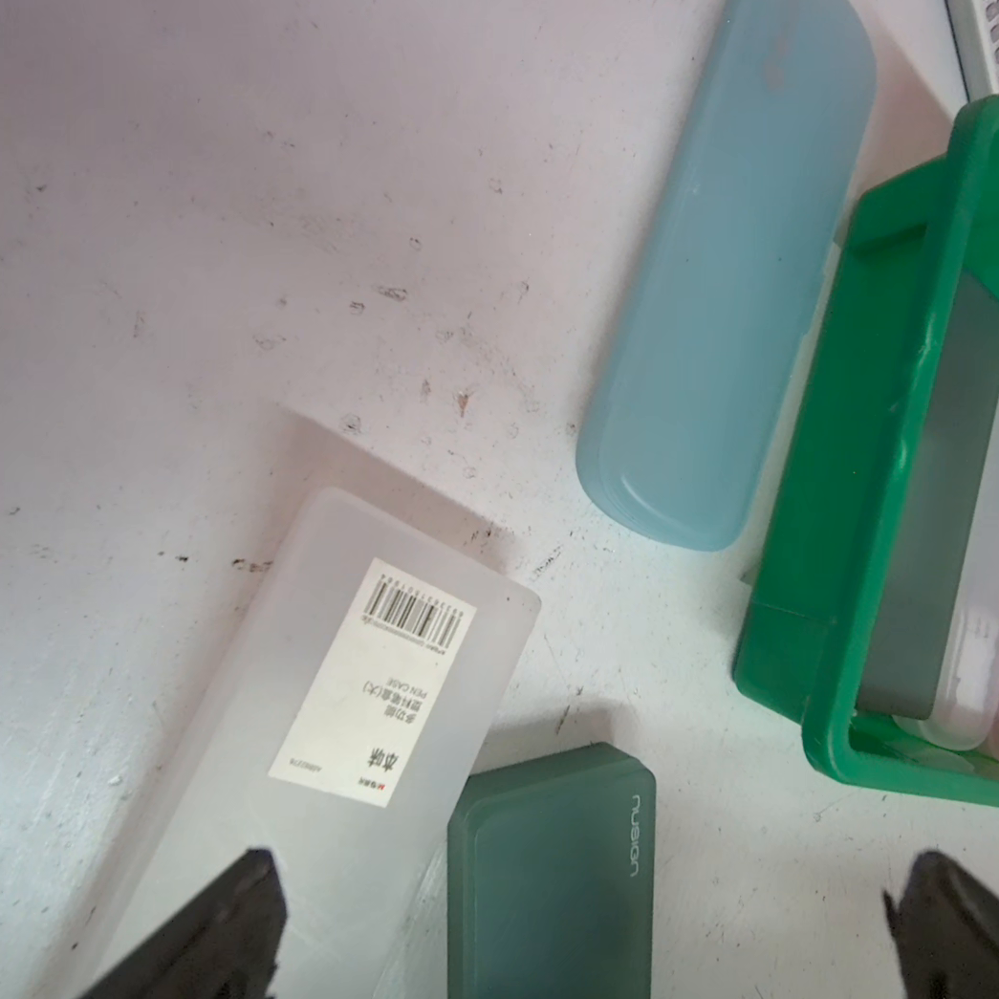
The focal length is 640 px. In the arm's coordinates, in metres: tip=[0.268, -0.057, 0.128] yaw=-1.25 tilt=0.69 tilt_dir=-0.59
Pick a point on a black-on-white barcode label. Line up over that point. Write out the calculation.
Black-on-white barcode label: pixel (371, 696)
Going straight down, the gripper lands at: (400, 706)
Offset right in the picture ≈ -0.008 m
Offset up in the picture ≈ 0.004 m
Picture right, in the arm's axes = (cos(yaw), sin(yaw)) = (cos(-1.25), sin(-1.25)) = (0.315, -0.949)
Picture up, in the arm's axes = (-sin(yaw), cos(yaw)) = (0.949, 0.315)
Move = offset right × picture right + offset up × picture up = -0.008 × (0.315, -0.949) + 0.004 × (0.949, 0.315) = (0.001, 0.009) m
New position = tip + move = (0.268, -0.057) + (0.001, 0.009) = (0.269, -0.048) m
Distance to move = √(0.001² + 0.009²) = 0.009 m
Lined up already (within 0.02 m)? 0.009 < 0.02, so yes
